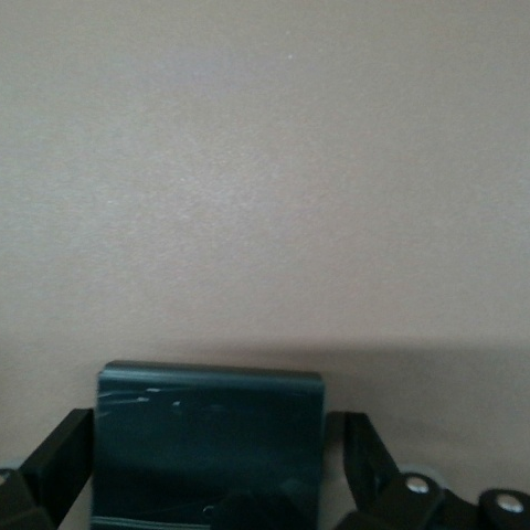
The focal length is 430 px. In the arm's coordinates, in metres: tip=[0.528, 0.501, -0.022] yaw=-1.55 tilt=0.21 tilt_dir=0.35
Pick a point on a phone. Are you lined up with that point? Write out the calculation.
Phone: pixel (210, 442)
Where the gripper would land: (224, 422)
Offset right in the image ≈ 0.000 m
Offset up in the image ≈ 0.003 m
Image right, in the arm's axes = (cos(yaw), sin(yaw)) = (cos(-1.55), sin(-1.55)) = (0.021, -1.000)
Image up, in the arm's axes = (-sin(yaw), cos(yaw)) = (1.000, 0.021)
Move = offset right × image right + offset up × image up = 0.000 × (0.021, -1.000) + 0.003 × (1.000, 0.021) = (0.003, 0.000) m
Target = tip + move = (0.528, 0.501) + (0.003, 0.000) = (0.531, 0.501) m
Length of the move = √(0.003² + 0.000²) = 0.003 m
Lined up (within 0.02 m)? 0.003 < 0.02, so yes
